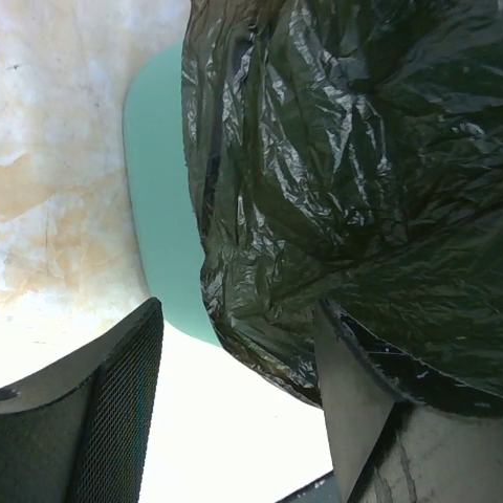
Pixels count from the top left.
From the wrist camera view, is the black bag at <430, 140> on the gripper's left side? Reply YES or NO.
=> NO
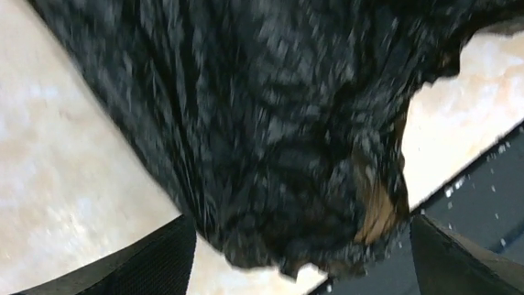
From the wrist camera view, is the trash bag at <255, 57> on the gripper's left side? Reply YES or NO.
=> YES
